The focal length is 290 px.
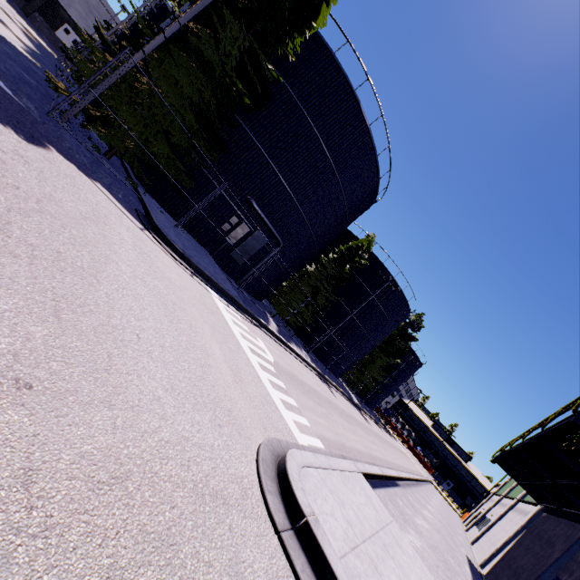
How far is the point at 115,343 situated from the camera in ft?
11.6

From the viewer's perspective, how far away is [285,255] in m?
19.8

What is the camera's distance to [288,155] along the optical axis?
16.2m

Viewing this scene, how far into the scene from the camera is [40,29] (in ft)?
143

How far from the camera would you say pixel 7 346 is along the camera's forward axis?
2.32 meters

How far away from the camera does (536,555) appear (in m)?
12.5

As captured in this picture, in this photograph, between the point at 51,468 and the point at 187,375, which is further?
the point at 187,375

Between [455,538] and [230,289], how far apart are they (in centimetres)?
1970

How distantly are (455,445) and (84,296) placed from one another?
309 ft

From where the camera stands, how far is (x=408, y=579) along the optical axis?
5.21 m

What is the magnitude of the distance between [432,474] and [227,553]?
89.4 meters

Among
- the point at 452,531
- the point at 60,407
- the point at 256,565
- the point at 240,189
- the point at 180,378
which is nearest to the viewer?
the point at 60,407

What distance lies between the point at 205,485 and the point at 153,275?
4817 millimetres

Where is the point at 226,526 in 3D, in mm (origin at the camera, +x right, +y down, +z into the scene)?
(-632, 2345, 2869)

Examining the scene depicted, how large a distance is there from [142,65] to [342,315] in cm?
2620

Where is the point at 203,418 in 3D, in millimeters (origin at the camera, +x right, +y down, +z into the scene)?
(-1184, 1755, 3969)

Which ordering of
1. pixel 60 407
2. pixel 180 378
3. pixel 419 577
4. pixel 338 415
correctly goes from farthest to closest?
1. pixel 338 415
2. pixel 419 577
3. pixel 180 378
4. pixel 60 407

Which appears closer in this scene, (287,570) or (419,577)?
(287,570)

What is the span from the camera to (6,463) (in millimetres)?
1759

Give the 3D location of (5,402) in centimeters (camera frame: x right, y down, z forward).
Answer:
(-196, 78, 200)

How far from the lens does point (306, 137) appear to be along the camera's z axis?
1619 cm

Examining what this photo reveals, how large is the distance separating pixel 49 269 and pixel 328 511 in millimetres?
5155

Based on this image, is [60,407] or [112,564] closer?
[112,564]
